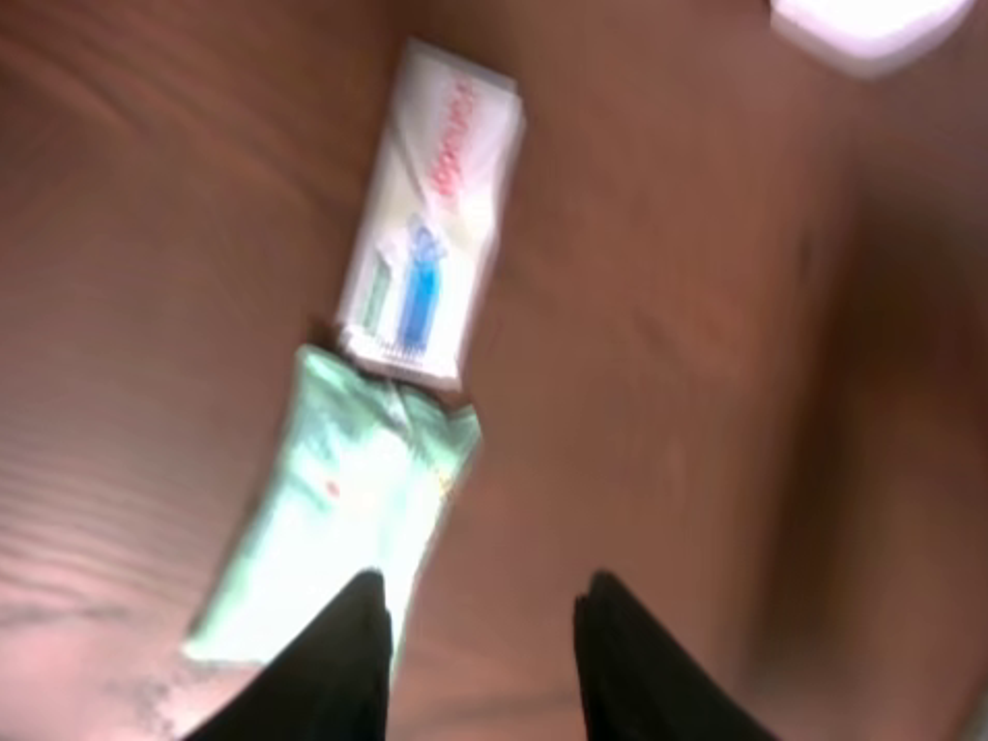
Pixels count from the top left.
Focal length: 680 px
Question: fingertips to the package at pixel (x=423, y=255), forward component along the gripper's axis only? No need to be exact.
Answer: 20 cm

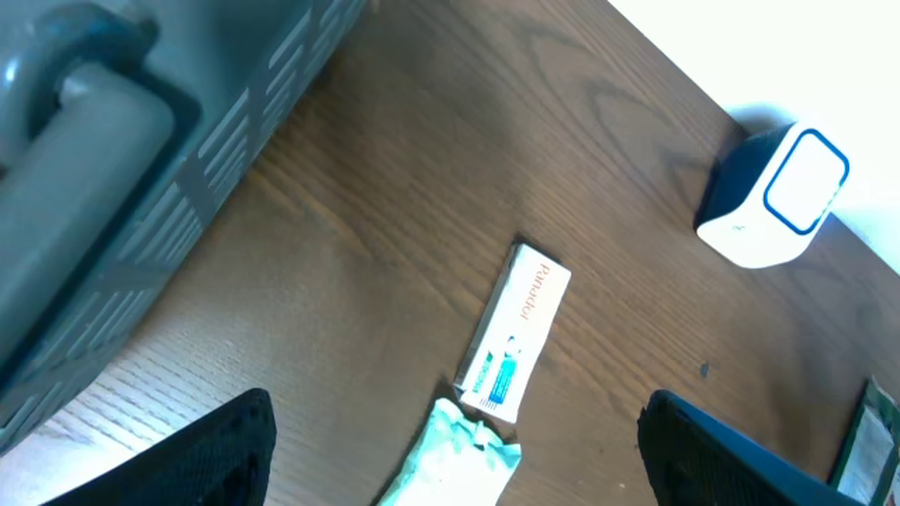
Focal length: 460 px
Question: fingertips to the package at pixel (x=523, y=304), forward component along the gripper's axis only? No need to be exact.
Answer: 23 cm

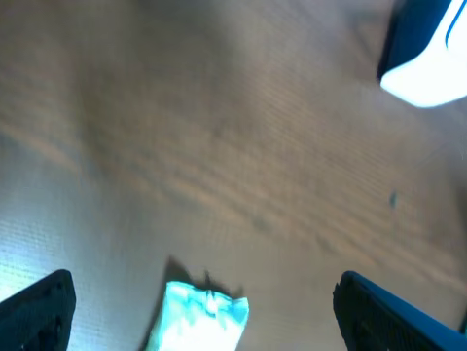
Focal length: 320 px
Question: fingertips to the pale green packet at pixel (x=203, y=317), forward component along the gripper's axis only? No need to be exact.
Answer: 11 cm

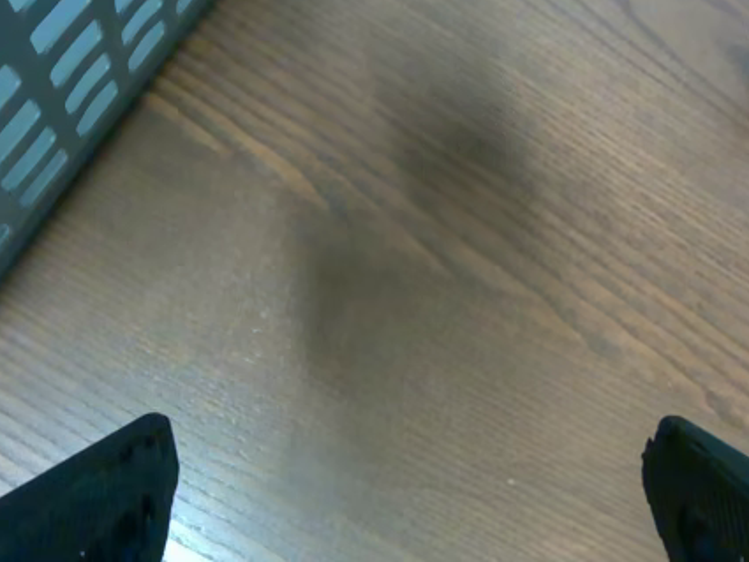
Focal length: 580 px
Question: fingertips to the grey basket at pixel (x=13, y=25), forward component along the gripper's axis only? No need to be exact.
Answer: 10 cm

